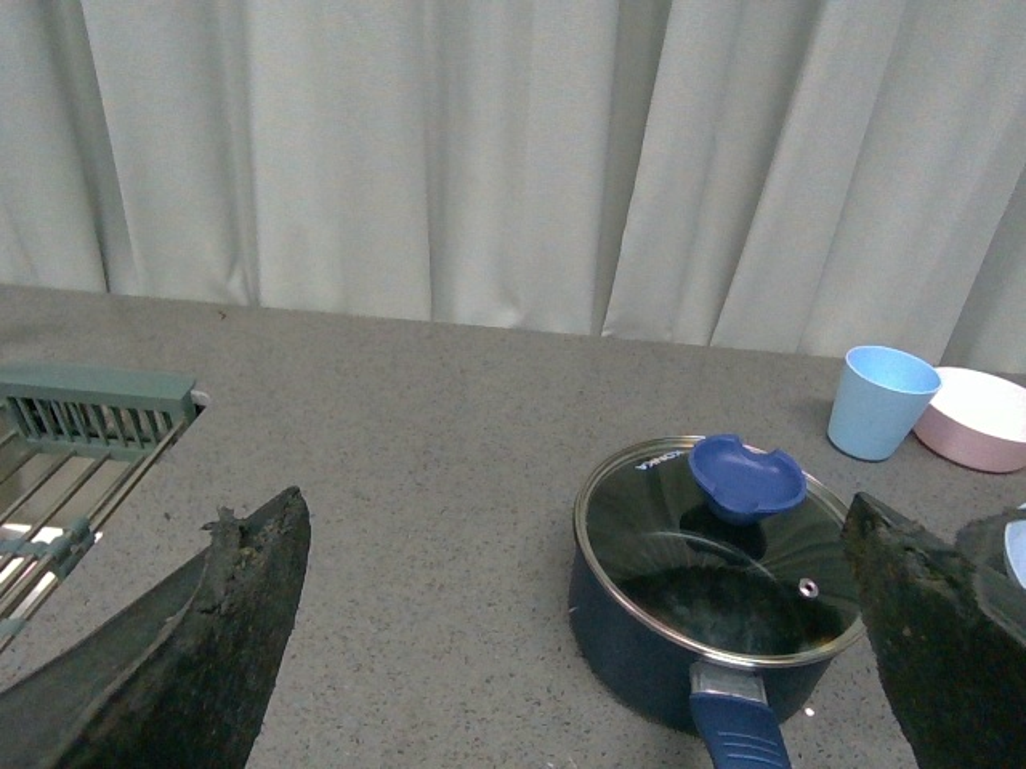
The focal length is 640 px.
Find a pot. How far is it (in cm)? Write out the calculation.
Pixel: (710, 624)
Endpoints: (575, 517), (831, 659)
Size in the image = sqrt((831 - 575)^2 + (659 - 517)^2) = 293 px
Real size: about 14.4 cm
Distance from the camera = focal length * real size / size in the image = 640 * 14.4 / 293 = 31.5 cm
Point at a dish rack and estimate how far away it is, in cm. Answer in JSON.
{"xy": [84, 428], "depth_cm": 62.5}
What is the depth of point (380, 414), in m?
0.589
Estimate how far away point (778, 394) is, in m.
0.660
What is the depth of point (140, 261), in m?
0.728
